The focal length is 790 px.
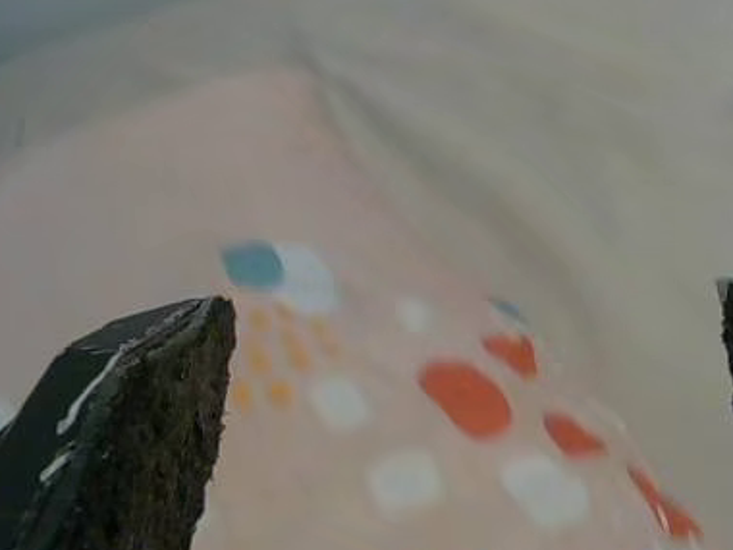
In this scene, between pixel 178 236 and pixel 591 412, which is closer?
pixel 591 412

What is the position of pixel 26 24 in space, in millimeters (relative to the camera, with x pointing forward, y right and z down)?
(888, -386, -283)

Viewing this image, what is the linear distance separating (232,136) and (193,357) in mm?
338

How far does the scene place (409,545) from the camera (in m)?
0.21

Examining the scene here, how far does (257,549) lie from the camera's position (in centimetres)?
21.8

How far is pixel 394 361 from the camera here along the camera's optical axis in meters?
0.26

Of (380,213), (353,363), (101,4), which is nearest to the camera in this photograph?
(353,363)

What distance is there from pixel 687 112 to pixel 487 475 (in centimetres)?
39.2

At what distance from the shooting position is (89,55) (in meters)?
0.86

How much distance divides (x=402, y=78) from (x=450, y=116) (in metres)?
0.08

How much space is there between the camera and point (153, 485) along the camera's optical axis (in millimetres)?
82

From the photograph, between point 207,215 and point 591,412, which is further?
point 207,215

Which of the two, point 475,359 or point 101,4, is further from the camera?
point 101,4

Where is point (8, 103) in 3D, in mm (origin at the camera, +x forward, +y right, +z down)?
(820, -372, -178)

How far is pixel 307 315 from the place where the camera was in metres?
0.28

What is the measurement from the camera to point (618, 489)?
237 millimetres

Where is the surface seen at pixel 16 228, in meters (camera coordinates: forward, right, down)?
(0.370, -0.163, -0.021)

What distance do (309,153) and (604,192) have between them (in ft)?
0.67

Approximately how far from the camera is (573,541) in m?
0.21

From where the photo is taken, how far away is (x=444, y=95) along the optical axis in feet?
2.01

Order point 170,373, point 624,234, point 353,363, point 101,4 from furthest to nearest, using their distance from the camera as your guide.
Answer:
1. point 101,4
2. point 624,234
3. point 353,363
4. point 170,373

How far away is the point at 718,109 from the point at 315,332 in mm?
380

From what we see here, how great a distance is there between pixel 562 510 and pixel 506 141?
372mm
